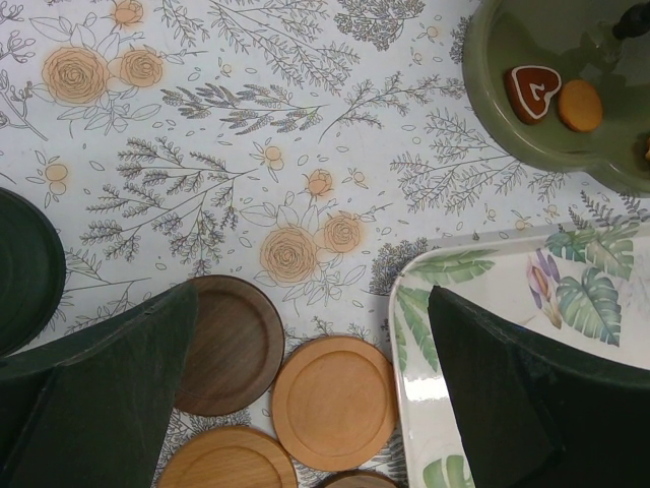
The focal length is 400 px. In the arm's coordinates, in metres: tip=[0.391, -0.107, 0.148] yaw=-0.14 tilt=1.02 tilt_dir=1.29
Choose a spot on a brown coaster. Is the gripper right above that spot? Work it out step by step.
Brown coaster: pixel (236, 355)
Going straight down, the gripper lands at: (274, 297)
Gap right in the image ≈ -0.025 m
Gap up in the image ≈ -0.038 m
Image right, in the arm's axes = (cos(yaw), sin(yaw)) = (cos(-0.14), sin(-0.14)) = (0.990, -0.140)
Image up, in the arm's axes = (-sin(yaw), cos(yaw)) = (0.140, 0.990)
Move = gap right · image right + gap up · image up = -0.025 · (0.990, -0.140) + (-0.038) · (0.140, 0.990) = (-0.030, -0.034) m
New position = tip + move = (0.391, -0.107) + (-0.030, -0.034) = (0.361, -0.141) m
Distance to move = √((-0.030)² + (-0.034)²) = 0.045 m
Lined up (within 0.02 m)? 0.045 ≥ 0.02, so no
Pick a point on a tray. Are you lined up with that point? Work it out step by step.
Tray: pixel (576, 287)
Going straight down, the gripper lands at: (274, 297)
Gap right in the image ≈ 0.237 m
Gap up in the image ≈ 0.009 m
Image right, in the arm's axes = (cos(yaw), sin(yaw)) = (cos(-0.14), sin(-0.14)) = (0.990, -0.140)
Image up, in the arm's axes = (-sin(yaw), cos(yaw)) = (0.140, 0.990)
Move = gap right · image right + gap up · image up = 0.237 · (0.990, -0.140) + 0.009 · (0.140, 0.990) = (0.236, -0.024) m
New position = tip + move = (0.391, -0.107) + (0.236, -0.024) = (0.627, -0.131) m
Distance to move = √(0.236² + (-0.024)²) = 0.237 m
Lined up (within 0.02 m)? 0.237 ≥ 0.02, so no
